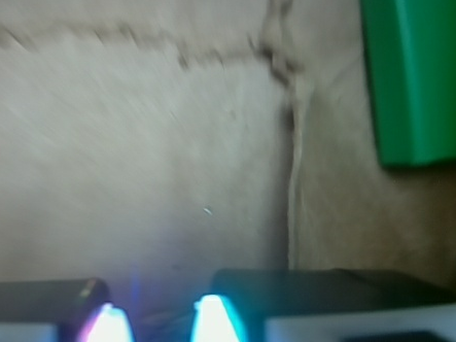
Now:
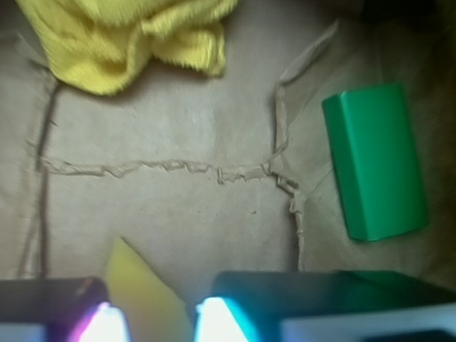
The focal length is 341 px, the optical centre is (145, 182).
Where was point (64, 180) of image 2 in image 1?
out of view
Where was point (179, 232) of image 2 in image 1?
[109, 133]
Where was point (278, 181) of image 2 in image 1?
[273, 64]
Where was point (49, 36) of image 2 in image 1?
out of view
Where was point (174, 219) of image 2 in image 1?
[103, 114]
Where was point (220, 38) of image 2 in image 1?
out of view
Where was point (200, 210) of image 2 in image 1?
[144, 102]
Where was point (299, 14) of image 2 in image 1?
out of view
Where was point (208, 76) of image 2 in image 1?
out of view
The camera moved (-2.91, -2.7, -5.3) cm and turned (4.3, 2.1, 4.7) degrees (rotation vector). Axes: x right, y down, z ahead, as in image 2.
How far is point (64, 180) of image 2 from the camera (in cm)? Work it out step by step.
In image 1: out of view, so can't triangulate
Depth: about 14.8 cm
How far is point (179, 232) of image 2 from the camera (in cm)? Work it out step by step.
In image 1: (109, 133)
Lens distortion: small
Without the rotation = (109, 133) rotated by (-4.3, -2.1, -4.7) degrees = (94, 162)
Shift in x = 94 - 179 = -85 px
Pixels from centre = 94 - 145 = -51 px
Depth = (focal length * move right - pixels from centre * move ahead) / shift = (341 * (-2.91) - (-51) * (-5.3)) / (-85) = (-992.31 - 270.3) / (-85) = -1262.61 / (-85) = 14.9 cm
